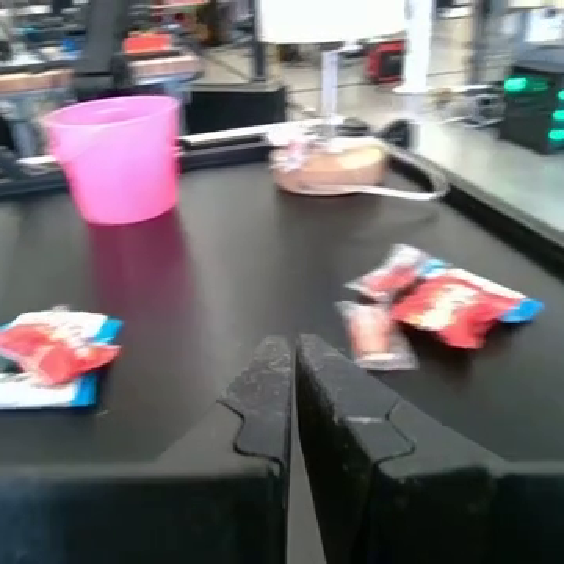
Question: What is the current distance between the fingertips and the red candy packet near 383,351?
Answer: ~253 millimetres.

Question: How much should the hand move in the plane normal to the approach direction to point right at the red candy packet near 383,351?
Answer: Right: 87 millimetres, down: 112 millimetres.

